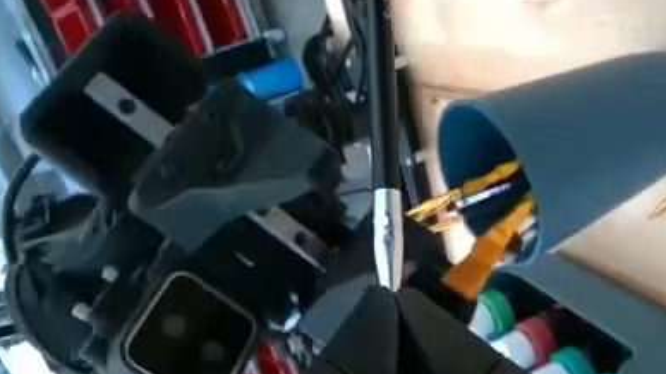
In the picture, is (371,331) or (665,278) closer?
(371,331)

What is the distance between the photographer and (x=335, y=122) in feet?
1.998

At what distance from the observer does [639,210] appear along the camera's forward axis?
35.3cm

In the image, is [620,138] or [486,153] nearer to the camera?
[620,138]

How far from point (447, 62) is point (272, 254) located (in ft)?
1.172

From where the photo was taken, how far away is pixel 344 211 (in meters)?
0.246

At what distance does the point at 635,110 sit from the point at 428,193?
422mm

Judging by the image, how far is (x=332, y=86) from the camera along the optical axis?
691mm

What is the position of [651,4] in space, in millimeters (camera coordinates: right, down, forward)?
(167, -96, 293)

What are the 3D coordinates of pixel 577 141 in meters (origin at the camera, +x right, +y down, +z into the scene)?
(0.106, -0.020, 0.239)

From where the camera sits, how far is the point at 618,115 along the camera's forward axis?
9.76 inches

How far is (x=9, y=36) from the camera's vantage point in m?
3.494

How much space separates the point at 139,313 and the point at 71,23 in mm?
3786

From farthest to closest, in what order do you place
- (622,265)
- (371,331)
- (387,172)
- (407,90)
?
(407,90) > (622,265) > (387,172) > (371,331)

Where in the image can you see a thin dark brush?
(381, 112)

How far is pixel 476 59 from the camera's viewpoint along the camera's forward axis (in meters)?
0.474

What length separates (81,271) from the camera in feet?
0.853

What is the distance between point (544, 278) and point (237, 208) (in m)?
0.311
